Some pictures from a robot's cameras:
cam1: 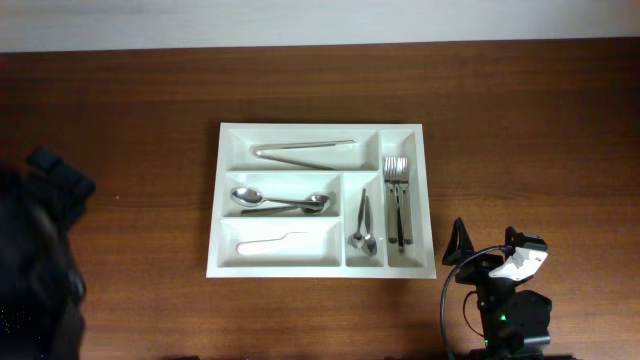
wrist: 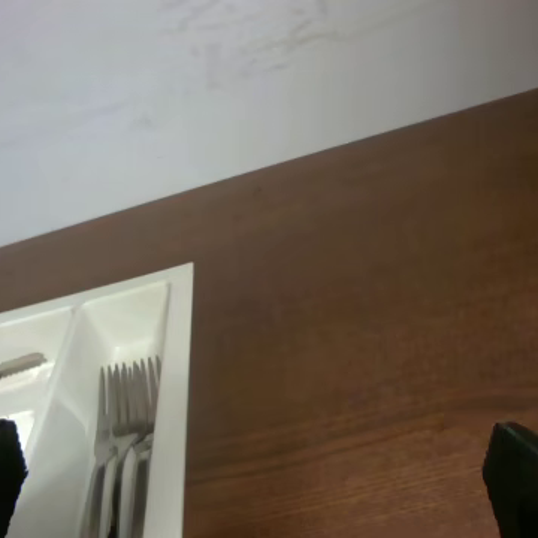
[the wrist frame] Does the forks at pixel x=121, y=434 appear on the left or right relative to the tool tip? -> left
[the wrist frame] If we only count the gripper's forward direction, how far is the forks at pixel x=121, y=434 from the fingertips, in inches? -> 6.7
